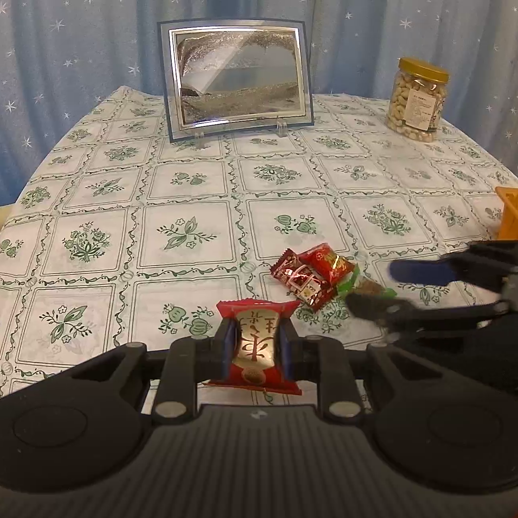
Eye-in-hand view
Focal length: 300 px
Q: So that the arms' paths don't cross, which object should the right-hand arm in the image handle, the jar or the red snack packet at (333, 267)? Answer in JSON.
A: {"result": "the jar"}
Q: To reach the jar from the image centre, should the gripper move away from or towards the image's left edge? Answer in JSON.
A: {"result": "away from"}
Q: When a scanner sweeps this picture from top to bottom, does it reach the jar earlier than the red snack packet at (333, 267)? Answer in JSON.
A: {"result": "yes"}
Q: If the red snack packet at (333, 267) and the jar swapped places, would the red snack packet at (333, 267) end up farther from the camera than it is now? Answer in JSON.
A: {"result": "yes"}
